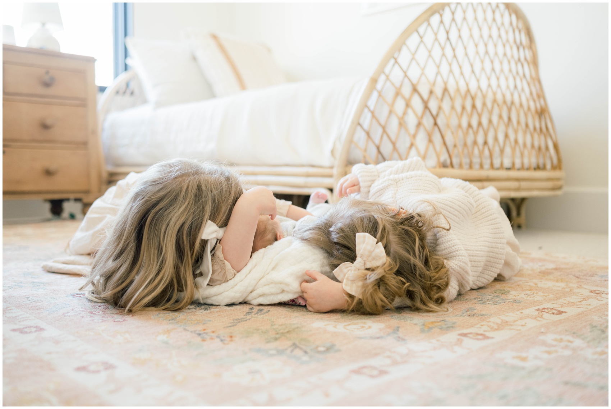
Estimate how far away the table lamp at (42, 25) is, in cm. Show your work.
Edge pixels: (42, 2), (42, 49)
True span ≈ 19.4 cm
Span in the image = 49 − 2 = 47 px
Focal length ≈ 480 px
Distance = focal length × true span ÷ span in the image = 480 × 19.4 ÷ 47 = 198.1 cm
